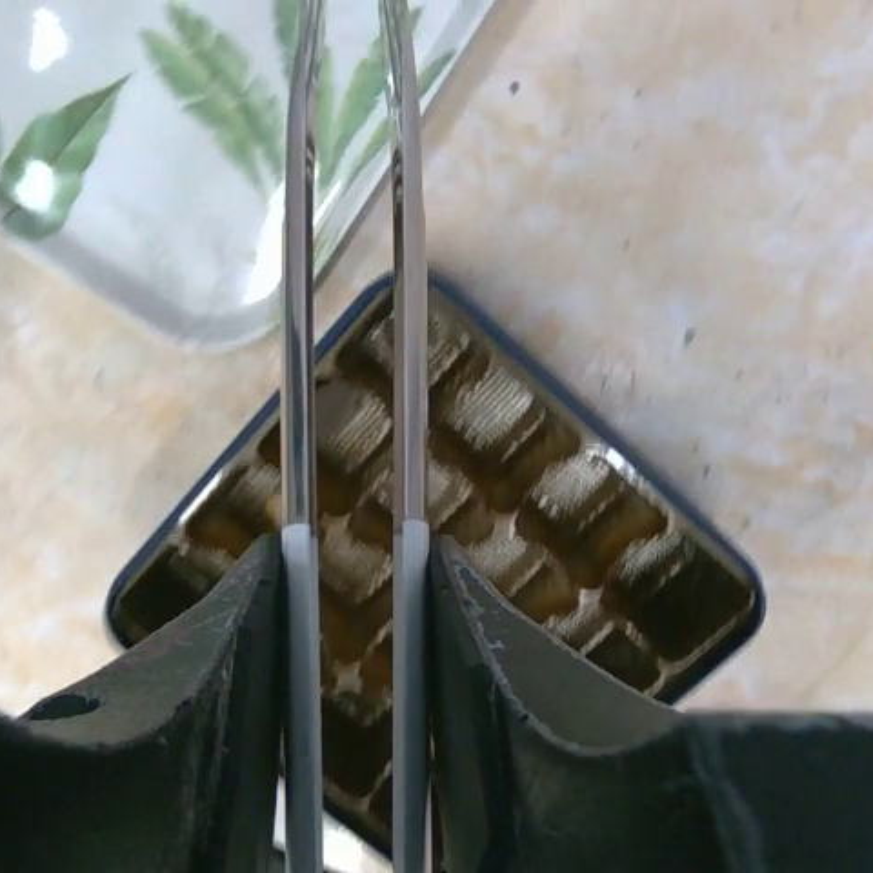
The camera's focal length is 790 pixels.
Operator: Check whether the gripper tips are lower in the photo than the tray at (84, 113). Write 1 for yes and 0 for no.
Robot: 1
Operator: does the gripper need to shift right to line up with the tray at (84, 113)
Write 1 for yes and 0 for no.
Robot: 0
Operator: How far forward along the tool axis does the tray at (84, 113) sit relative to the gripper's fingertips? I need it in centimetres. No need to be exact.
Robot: 21
